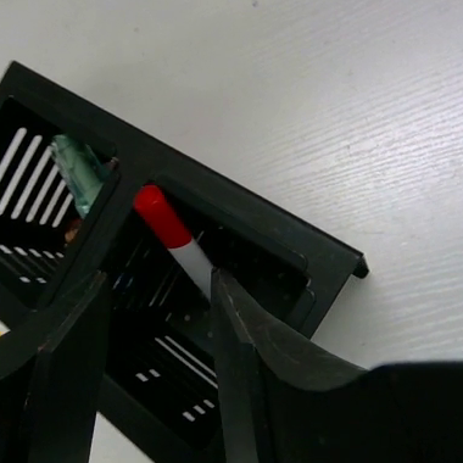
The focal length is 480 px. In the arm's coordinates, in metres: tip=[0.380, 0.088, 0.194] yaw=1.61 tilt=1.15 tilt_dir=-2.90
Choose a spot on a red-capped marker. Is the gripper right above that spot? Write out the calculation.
Red-capped marker: pixel (151, 205)
Spot straight below the gripper: (280, 304)
Error right in the picture ≈ -0.019 m
Error up in the picture ≈ 0.034 m
Picture right, in the arm's axes = (cos(yaw), sin(yaw)) = (cos(1.61), sin(1.61)) = (-0.039, 0.999)
Picture up, in the arm's axes = (-sin(yaw), cos(yaw)) = (-0.999, -0.039)
Move = error right * picture right + error up * picture up = -0.019 * (-0.039, 0.999) + 0.034 * (-0.999, -0.039) = (-0.033, -0.020) m
Target = tip + move = (0.380, 0.088) + (-0.033, -0.020) = (0.347, 0.068) m
Distance to move = sqrt((-0.033)^2 + (-0.020)^2) = 0.039 m
Lined up (within 0.02 m)? 0.039 >= 0.02, so no
